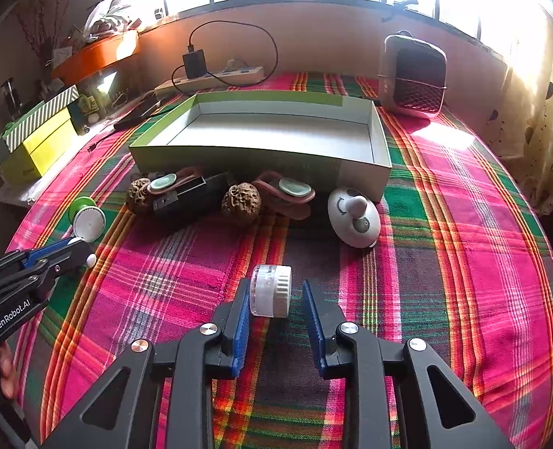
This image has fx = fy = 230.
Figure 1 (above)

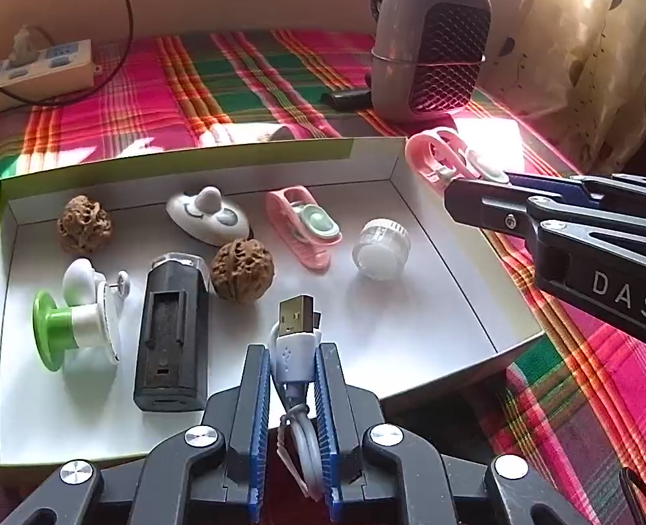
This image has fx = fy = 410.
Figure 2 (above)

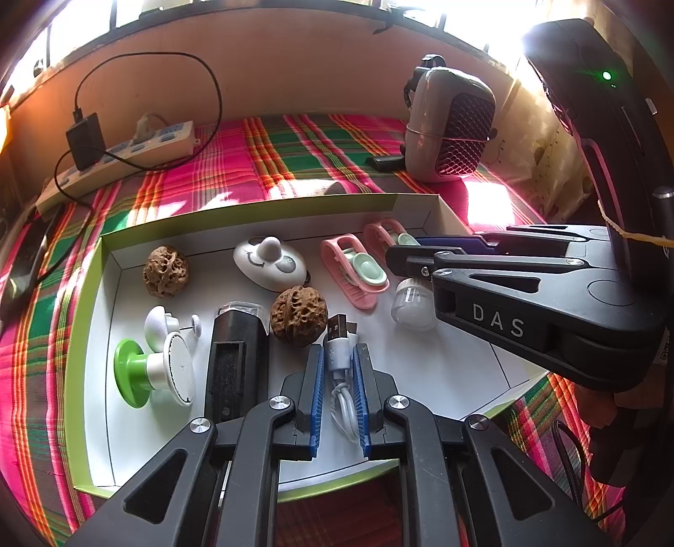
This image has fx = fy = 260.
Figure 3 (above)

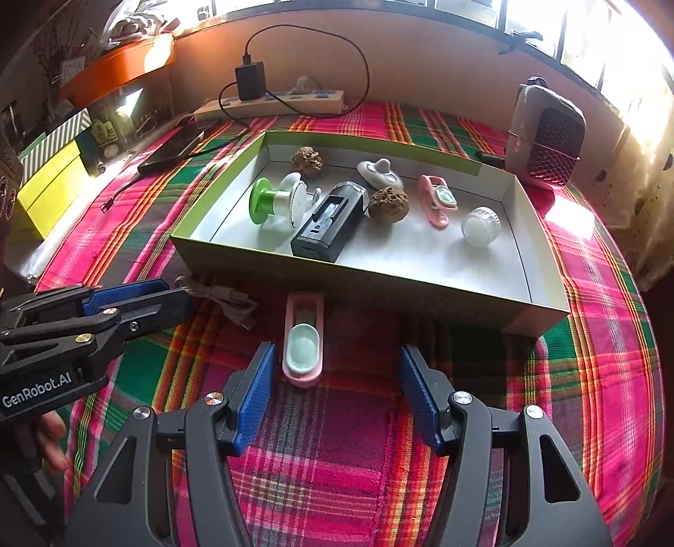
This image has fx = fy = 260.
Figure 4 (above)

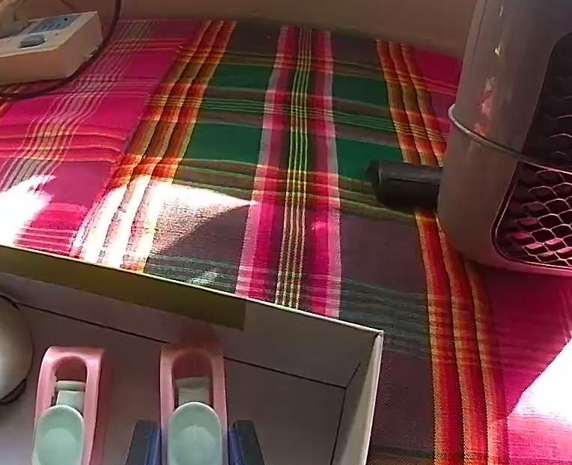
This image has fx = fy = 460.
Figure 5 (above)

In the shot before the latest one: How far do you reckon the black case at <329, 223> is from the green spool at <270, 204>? about 4.3 cm
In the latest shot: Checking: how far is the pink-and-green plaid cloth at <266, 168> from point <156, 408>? about 12.8 cm
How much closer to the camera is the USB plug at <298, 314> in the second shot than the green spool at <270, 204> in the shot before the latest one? 3.9 cm
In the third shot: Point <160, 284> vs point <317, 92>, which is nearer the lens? point <160, 284>
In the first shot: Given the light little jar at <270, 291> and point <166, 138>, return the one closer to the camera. the light little jar at <270, 291>
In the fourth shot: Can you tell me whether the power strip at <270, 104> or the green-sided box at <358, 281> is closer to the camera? the green-sided box
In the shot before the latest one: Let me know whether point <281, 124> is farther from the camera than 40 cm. nope
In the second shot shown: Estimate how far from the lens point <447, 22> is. about 26.2 cm
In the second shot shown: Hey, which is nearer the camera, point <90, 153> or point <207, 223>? point <207, 223>
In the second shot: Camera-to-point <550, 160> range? about 36.2 cm
